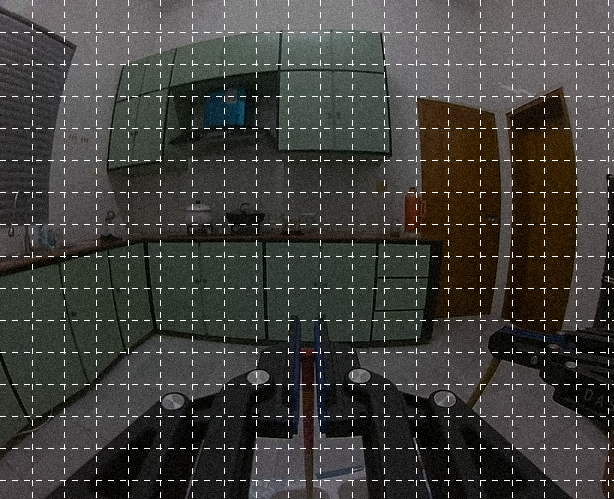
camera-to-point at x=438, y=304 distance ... 2.32 metres.
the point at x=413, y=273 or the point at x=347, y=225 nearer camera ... The point at x=413, y=273.
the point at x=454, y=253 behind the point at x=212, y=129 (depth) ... 0.50 metres.
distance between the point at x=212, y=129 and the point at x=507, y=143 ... 2.63 metres.
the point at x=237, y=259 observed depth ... 1.79 metres.
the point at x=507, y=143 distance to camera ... 1.99 metres.
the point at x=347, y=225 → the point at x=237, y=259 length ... 0.96 metres.
